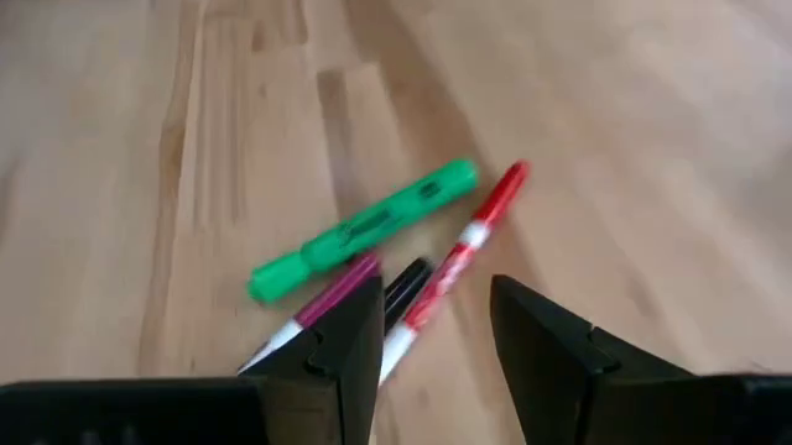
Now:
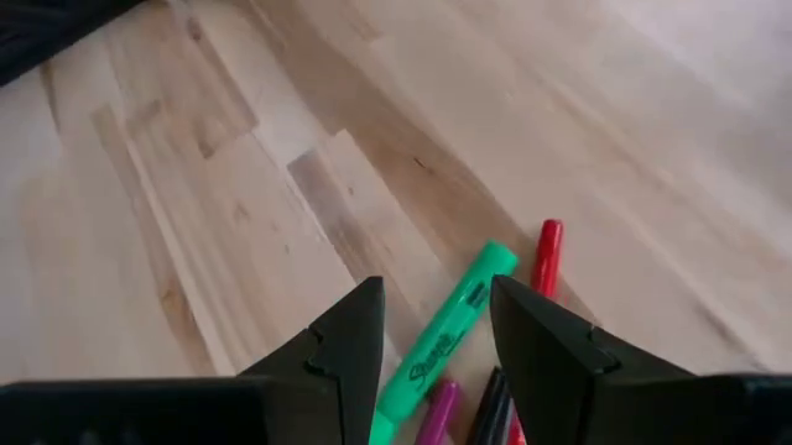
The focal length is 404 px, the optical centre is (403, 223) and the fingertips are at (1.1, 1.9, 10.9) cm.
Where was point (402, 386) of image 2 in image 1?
[330, 240]
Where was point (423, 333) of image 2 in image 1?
[368, 208]
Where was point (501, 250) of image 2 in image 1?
[466, 167]
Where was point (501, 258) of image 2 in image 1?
[463, 173]
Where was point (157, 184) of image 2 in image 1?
[206, 55]
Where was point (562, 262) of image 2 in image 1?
[518, 198]
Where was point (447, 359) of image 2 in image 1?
[380, 234]
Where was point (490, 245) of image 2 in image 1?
[457, 159]
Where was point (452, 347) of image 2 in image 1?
[387, 225]
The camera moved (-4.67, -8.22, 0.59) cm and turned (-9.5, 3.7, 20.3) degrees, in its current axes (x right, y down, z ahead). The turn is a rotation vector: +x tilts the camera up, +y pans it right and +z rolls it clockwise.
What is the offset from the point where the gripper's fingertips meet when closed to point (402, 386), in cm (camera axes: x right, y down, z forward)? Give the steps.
In image 1: (330, 240)
Lens distortion: small
With the camera's turn undone = (330, 240) rotated by (9.5, -3.7, -20.3) degrees = (302, 203)
Shift in y = 203 − 386 = -183 px
Pixels from centre = 203 − 223 = -20 px
Depth = (focal length × move down − pixels from centre × move ahead) / shift = (404 × (-8.22) − (-20) × 0.59) / (-183) = (-3320.88 − (-11.8)) / (-183) = -3309.08 / (-183) = 18.1 cm
Right of the camera = (x − centre x) × depth / focal length = (402 − 403) × 18.1 / 404 = 0.0 cm
Down from the camera = (y − centre y) × depth / focal length = (386 − 223) × 18.1 / 404 = 7.3 cm
From the fingertips = (right, down, depth) − fingertips = (0.0, 7.3, 18.1) − (1.1, 1.9, 10.9) = (-1.1, 5.4, 7.2) cm
If I closed now, would that point be between the fingertips? no
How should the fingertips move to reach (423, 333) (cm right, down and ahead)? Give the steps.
In image 1: (368, 208)
Lens distortion: small
With the camera's turn undone = (368, 208) rotated by (9.5, -3.7, -20.3) degrees = (326, 159)
Shift in y = 159 − 333 = -174 px
Pixels from centre = 159 − 223 = -64 px
Depth = (focal length × move down − pixels from centre × move ahead) / shift = (404 × (-8.22) − (-64) × 0.59) / (-174) = (-3320.88 − (-37.76)) / (-174) = -3283.12 / (-174) = 18.9 cm
Right of the camera = (x − centre x) × depth / focal length = (423 − 403) × 18.9 / 404 = 0.9 cm
Down from the camera = (y − centre y) × depth / focal length = (333 − 223) × 18.9 / 404 = 5.1 cm
From the fingertips = (right, down, depth) − fingertips = (0.9, 5.1, 18.9) − (1.1, 1.9, 10.9) = (-0.2, 3.2, 8.0) cm
If I closed now, would that point be between the fingertips? no
